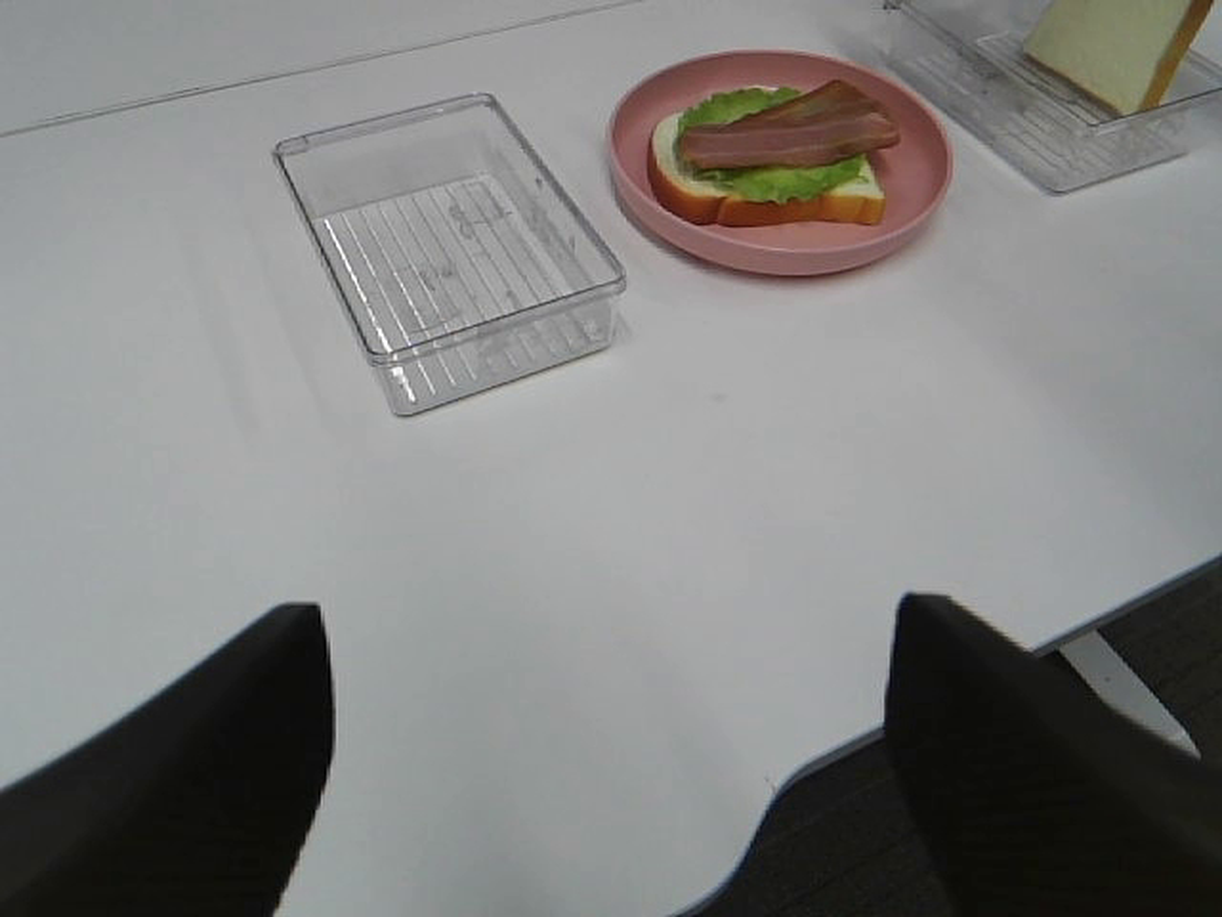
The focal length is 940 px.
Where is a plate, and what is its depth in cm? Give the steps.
Position in the image: (913, 170)
Edge pixels: (611, 162), (951, 162)
Apparent span = 951 - 611 = 340 px
Actual span ≈ 20.3 cm
Distance = focal length * actual span / apparent span = 940 * 20.3 / 340 = 56.1 cm
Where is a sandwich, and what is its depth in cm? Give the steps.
Position in the image: (757, 153)
Edge pixels: (647, 156), (871, 152)
Apparent span = sqrt((871 - 647)^2 + (156 - 152)^2) = 224 px
Actual span ≈ 13.6 cm
Distance = focal length * actual span / apparent span = 940 * 13.6 / 224 = 57.1 cm
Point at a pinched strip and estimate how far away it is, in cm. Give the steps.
Position in the image: (833, 123)
Edge pixels: (691, 162), (882, 107)
Apparent span = sqrt((882 - 691)^2 + (162 - 107)^2) = 199 px
Actual span ≈ 12.7 cm
Distance = focal length * actual span / apparent span = 940 * 12.7 / 199 = 60.0 cm
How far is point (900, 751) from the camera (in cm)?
11.7
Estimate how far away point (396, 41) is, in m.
0.70
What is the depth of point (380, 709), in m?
0.37
